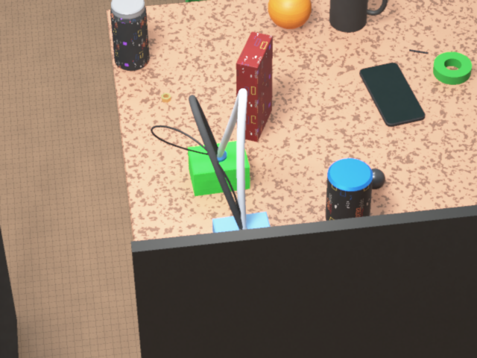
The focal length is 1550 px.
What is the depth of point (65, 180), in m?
3.916
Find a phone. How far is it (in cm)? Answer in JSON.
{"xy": [392, 95], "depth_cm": 278.1}
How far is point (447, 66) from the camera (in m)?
2.844
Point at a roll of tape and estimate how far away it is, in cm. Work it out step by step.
Location: (452, 74)
Edge pixels: (433, 68), (471, 68)
Span in pixels = 471 - 433 = 38 px
True span ~ 6.9 cm
Depth = focal length * true span / span in pixels = 1550 * 6.9 / 38 = 281.4 cm
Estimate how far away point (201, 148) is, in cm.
262.2
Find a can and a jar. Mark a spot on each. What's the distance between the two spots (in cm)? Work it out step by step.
Can: pixel (348, 189), depth ~ 248.3 cm
Jar: pixel (130, 34), depth ~ 277.3 cm
Difference across the image ~ 46.2 cm
Depth difference = 277.3 - 248.3 = 29.0 cm
Total distance = sqrt(difference across the image**2 + depth difference**2) = sqrt(46.2**2 + 29.0**2) = 54.5 cm
